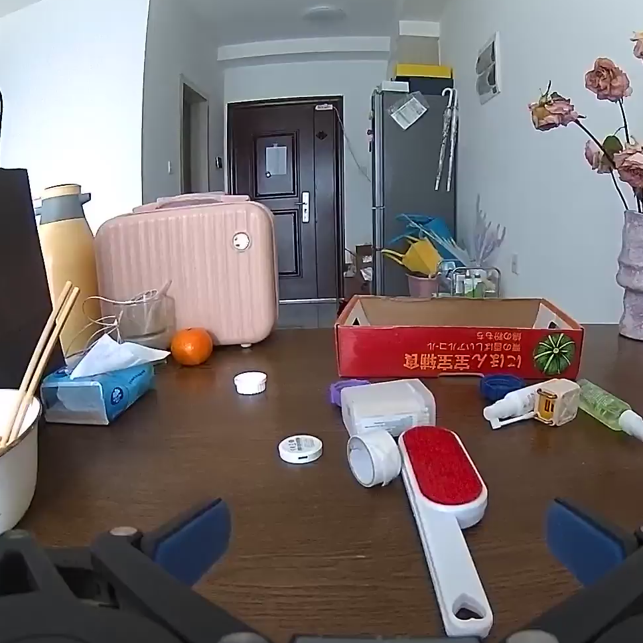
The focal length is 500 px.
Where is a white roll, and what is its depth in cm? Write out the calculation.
Pixel: (375, 462)
Edge pixels: (369, 429), (378, 483)
Size in pixels = sqrt((378 - 369)**2 + (483 - 429)**2) = 55 px
Actual size ~ 4.4 cm
Distance = focal length * actual size / size in pixels = 500 * 4.4 / 55 = 40.0 cm
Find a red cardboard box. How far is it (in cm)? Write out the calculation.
Pixel: (386, 336)
Edge pixels: (335, 336), (582, 339)
Size in pixels = sqrt((582 - 335)**2 + (339 - 336)**2) = 247 px
Actual size ~ 32.4 cm
Distance = focal length * actual size / size in pixels = 500 * 32.4 / 247 = 65.6 cm
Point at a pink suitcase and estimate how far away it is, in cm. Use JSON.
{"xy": [206, 243], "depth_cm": 71.3}
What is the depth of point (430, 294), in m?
2.873
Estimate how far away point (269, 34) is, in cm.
367.5
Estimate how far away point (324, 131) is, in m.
4.514
